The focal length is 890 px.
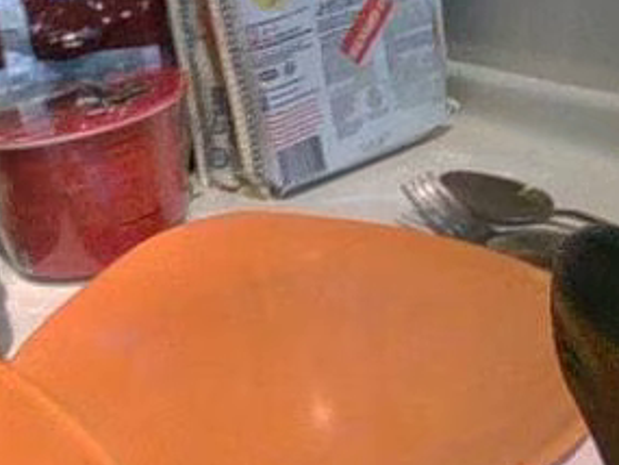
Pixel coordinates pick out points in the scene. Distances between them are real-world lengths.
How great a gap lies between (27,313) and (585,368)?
0.36m

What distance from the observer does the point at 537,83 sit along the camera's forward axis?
51.8 centimetres

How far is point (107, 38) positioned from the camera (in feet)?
1.64

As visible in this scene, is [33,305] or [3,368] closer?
[3,368]

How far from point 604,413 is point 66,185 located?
355 mm

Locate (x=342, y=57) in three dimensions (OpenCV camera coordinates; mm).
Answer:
(17, -97, 492)

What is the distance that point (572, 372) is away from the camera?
0.10 m

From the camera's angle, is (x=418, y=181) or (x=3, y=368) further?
(x=418, y=181)

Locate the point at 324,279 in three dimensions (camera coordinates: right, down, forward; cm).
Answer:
(0.6, 2.0, 39.5)

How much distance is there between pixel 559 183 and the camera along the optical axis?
0.47 meters

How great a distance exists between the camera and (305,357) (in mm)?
347

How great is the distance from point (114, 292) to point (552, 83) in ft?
0.91

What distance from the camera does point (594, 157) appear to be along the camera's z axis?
485 mm

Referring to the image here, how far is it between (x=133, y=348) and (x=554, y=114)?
278 mm

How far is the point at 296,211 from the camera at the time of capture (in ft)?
1.59

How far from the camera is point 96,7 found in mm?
494

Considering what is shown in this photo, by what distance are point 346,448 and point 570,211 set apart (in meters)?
0.20

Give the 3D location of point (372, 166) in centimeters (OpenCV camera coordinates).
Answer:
(3.5, -3.9, 52.4)

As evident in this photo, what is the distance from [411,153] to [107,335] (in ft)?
0.78

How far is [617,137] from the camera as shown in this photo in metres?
0.47
